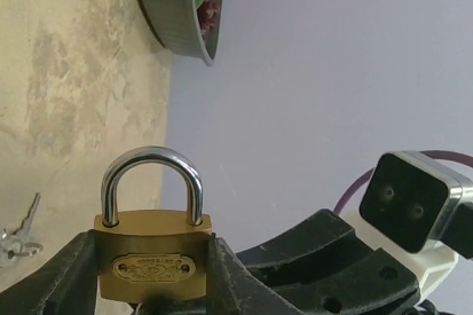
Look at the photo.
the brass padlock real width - 36 mm
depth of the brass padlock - 138 mm
